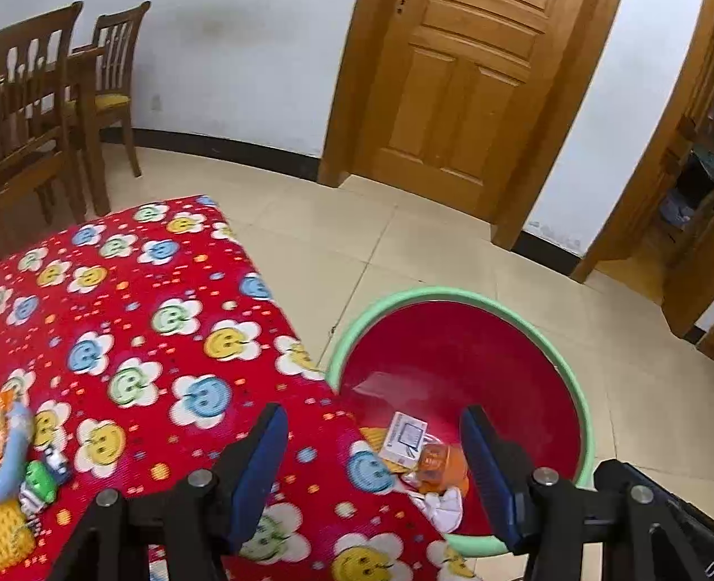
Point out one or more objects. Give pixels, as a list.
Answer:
- green-rimmed red basin (579, 387)

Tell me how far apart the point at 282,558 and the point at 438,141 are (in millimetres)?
1699

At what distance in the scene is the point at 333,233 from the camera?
135.1 cm

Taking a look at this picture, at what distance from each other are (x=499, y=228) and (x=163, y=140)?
6.344 ft

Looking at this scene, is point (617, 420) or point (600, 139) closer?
point (617, 420)

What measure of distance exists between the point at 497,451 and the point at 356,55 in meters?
1.539

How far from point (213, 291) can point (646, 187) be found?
5.531 ft

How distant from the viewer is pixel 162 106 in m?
1.569

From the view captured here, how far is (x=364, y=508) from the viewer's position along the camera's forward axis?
15.4cm

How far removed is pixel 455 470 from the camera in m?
0.397

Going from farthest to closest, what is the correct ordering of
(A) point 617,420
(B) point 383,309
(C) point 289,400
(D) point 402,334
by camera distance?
(A) point 617,420
(D) point 402,334
(B) point 383,309
(C) point 289,400

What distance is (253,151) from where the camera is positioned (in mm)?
1620

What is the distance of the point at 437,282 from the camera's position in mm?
1244

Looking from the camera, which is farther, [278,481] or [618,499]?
[278,481]

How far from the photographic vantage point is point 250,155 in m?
1.636

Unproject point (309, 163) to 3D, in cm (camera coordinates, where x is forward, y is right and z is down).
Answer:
(159.0, -23.4, -61.9)

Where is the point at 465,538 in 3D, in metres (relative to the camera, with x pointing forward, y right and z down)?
(0.172, 0.068, 0.158)

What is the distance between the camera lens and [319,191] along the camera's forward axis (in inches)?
62.24
